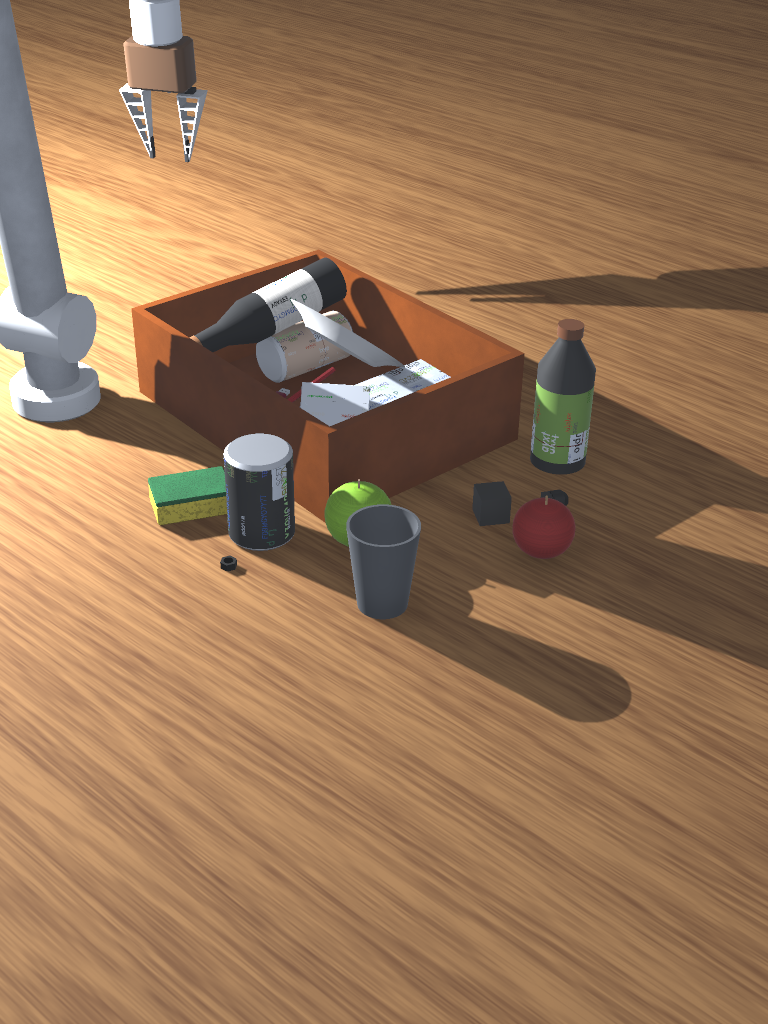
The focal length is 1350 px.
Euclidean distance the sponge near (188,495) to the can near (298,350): 0.33 m.
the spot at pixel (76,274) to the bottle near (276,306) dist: 0.50 m.
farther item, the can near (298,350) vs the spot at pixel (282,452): The can near (298,350).
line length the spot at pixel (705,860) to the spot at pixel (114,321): 1.19 m.
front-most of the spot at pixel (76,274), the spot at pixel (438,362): The spot at pixel (438,362).
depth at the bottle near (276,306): 1.72 m.
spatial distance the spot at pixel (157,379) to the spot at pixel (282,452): 0.35 m.
